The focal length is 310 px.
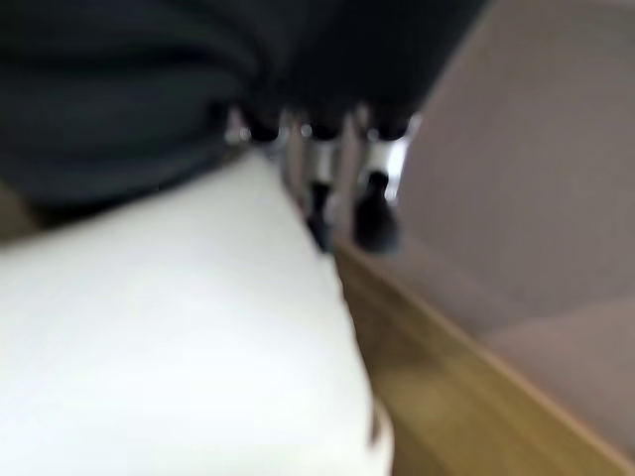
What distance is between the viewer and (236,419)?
67 millimetres

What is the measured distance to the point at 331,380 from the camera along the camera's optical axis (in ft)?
0.27

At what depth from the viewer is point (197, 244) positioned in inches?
2.54

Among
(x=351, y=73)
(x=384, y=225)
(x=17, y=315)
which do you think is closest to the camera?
(x=17, y=315)

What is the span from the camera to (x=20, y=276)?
53 millimetres

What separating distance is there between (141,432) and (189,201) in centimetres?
4.5

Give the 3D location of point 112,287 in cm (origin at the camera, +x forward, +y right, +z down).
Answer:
(5.8, -3.5, 0.6)

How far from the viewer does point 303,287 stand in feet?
0.26

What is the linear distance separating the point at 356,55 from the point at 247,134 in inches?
2.55

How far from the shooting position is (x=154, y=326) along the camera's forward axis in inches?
2.32

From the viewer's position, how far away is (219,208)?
6.9 cm

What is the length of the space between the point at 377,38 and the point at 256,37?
0.096ft

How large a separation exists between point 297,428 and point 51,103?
7.9 centimetres

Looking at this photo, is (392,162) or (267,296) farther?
(392,162)

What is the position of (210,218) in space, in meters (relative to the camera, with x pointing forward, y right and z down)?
(0.067, -0.020, -0.007)

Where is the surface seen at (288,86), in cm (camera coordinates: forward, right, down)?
(7.7, -0.4, -4.1)

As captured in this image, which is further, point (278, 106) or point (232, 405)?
point (278, 106)

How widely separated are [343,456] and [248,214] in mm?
72

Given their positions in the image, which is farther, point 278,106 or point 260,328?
point 278,106

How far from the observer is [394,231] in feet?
0.34

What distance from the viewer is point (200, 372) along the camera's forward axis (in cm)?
6.2

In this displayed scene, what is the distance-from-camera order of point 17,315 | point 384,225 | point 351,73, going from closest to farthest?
point 17,315 → point 351,73 → point 384,225
